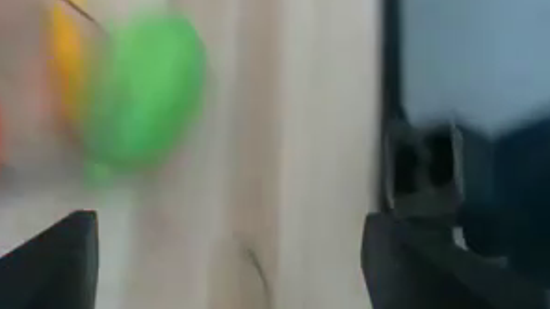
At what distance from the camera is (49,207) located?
240mm

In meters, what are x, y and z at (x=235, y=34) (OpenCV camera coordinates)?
(-0.022, -0.063, 0.316)

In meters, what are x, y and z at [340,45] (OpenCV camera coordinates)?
(0.037, -0.063, 0.358)

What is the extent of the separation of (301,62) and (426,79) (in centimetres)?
9.4

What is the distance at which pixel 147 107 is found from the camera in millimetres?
230

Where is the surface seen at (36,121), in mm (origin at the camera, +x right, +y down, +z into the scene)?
(-102, -14, 244)

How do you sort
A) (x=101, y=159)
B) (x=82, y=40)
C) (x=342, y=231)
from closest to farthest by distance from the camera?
1. (x=101, y=159)
2. (x=82, y=40)
3. (x=342, y=231)

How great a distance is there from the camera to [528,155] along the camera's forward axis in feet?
1.098

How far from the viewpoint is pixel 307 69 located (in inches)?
13.35

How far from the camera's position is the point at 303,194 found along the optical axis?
31.8cm

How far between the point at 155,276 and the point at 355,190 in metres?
0.127

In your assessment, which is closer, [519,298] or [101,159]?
[519,298]

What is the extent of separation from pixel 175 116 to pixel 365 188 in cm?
14.0

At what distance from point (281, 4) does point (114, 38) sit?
129 millimetres

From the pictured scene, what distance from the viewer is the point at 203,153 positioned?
0.946ft

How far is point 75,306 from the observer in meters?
0.085

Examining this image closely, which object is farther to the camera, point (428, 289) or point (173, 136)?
point (173, 136)

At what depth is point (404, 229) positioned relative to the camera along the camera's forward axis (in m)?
0.101

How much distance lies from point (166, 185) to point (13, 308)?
0.686 ft

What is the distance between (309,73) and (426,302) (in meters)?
0.258

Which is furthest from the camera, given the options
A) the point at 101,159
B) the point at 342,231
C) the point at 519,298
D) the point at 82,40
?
the point at 342,231

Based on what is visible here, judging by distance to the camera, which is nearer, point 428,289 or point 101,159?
point 428,289

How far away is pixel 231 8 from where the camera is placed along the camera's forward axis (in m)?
0.318
